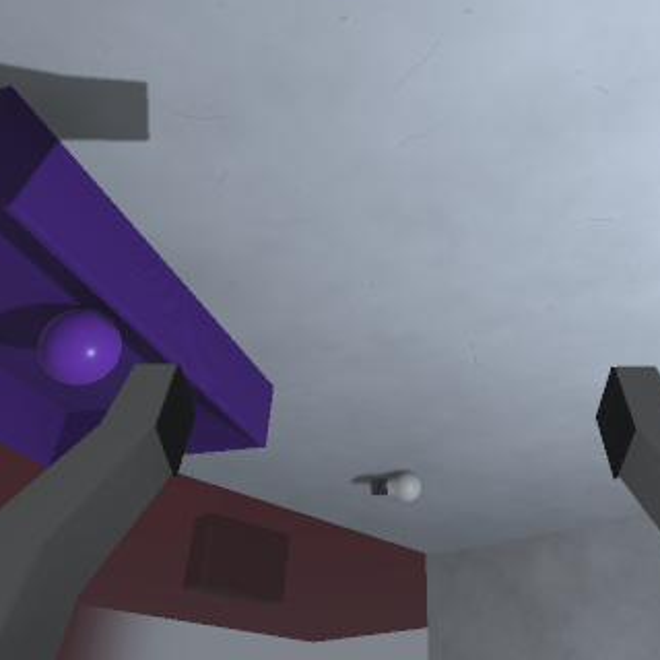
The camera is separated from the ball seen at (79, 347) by 12.8 inches.
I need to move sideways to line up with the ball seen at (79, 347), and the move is 6.3 inches to the left.
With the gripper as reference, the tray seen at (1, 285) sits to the left.
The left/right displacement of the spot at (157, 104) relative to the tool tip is 3.6 inches to the left.
